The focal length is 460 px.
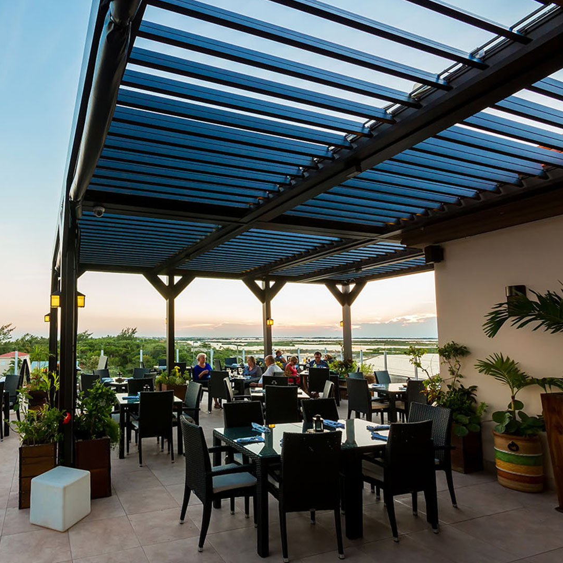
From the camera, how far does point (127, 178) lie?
180 inches

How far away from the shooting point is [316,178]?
4364mm

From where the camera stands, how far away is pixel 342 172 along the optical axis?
414 centimetres

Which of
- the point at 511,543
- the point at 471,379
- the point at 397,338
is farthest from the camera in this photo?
the point at 397,338

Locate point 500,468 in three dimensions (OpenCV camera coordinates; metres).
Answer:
(2.30, 1.96, 4.84)

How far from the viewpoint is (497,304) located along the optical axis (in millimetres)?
5470

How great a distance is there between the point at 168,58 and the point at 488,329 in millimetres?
4357

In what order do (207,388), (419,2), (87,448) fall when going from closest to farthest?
(419,2), (87,448), (207,388)

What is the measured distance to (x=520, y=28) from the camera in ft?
8.07

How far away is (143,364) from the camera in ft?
43.4

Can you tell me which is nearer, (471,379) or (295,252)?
(471,379)

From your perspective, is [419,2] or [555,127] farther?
[555,127]

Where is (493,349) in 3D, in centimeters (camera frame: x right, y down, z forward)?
(252, 80, 550)

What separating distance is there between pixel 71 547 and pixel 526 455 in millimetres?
4201

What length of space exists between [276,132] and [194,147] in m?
0.75

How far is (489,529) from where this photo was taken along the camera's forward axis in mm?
3683

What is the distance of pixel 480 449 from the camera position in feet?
17.9

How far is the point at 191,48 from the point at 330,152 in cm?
179

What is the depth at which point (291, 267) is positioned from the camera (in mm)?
10922

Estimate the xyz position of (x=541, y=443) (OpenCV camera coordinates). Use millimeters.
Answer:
(2707, 1683, 4809)

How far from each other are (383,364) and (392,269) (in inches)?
117

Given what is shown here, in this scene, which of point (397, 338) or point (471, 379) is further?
point (397, 338)

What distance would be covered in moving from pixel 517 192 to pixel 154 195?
3.98 meters
